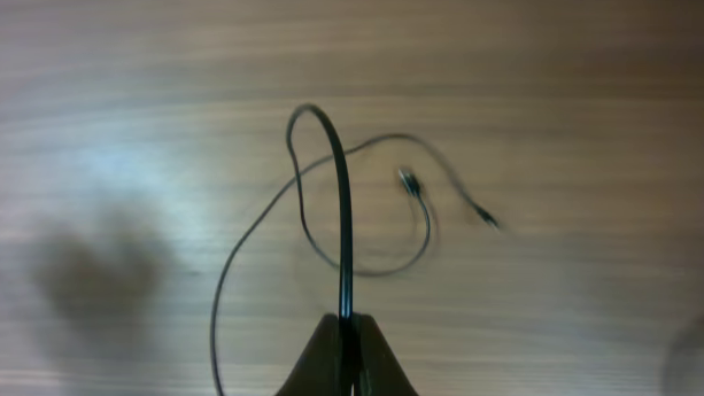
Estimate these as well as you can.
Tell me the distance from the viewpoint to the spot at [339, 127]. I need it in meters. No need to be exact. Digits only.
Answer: 0.40
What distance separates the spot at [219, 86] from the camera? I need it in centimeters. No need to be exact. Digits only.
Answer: 41
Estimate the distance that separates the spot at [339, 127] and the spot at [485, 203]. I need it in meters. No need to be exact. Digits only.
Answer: 0.17
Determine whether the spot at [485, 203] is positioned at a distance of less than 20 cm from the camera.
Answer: No.
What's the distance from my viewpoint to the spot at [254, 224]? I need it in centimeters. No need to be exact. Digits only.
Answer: 39
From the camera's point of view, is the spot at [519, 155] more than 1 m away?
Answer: No.
